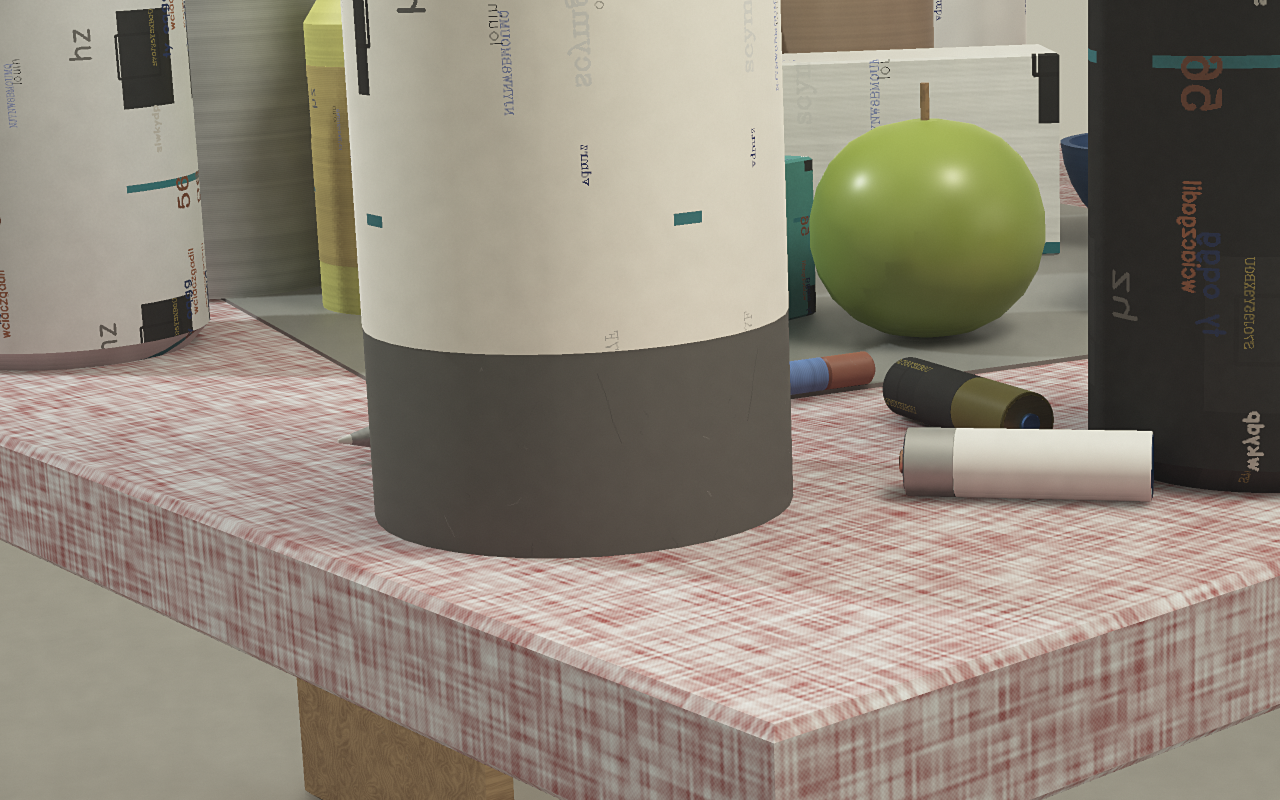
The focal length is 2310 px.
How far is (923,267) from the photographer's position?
0.614m

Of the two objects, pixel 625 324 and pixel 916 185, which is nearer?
pixel 625 324

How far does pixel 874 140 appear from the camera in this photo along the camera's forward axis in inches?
24.73

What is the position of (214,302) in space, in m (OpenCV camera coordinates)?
(-0.140, -0.032, 0.762)

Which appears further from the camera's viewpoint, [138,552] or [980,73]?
[980,73]

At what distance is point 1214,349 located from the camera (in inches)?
18.22

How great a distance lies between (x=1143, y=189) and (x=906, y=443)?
7.0 centimetres

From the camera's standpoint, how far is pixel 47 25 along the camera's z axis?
631mm

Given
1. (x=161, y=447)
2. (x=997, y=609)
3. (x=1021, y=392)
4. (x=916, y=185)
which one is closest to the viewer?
(x=997, y=609)

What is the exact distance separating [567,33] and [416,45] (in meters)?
0.030

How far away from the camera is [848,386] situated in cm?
58.3

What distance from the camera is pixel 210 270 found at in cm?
75.9

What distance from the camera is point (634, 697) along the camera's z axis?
37.5 centimetres

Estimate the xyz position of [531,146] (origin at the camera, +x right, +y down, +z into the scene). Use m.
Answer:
(-0.020, -0.047, 0.428)

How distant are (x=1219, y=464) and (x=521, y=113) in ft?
0.522

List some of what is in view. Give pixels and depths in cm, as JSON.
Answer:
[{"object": "battery", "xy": [1028, 463], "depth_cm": 46.7}]

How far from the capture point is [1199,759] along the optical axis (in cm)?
237.9

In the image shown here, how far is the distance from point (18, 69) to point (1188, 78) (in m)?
0.331
